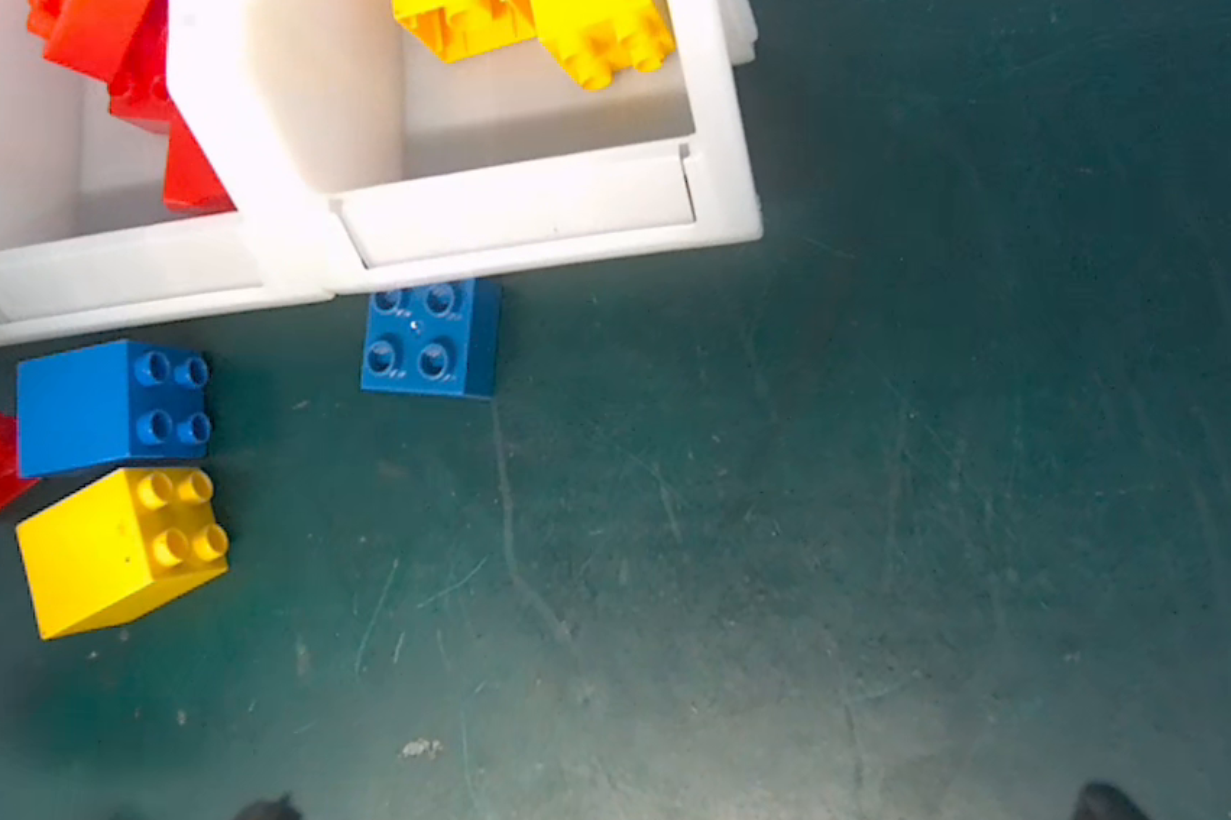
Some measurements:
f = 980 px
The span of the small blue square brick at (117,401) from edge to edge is three centimetres.
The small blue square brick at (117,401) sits twenty-eight centimetres from the camera.
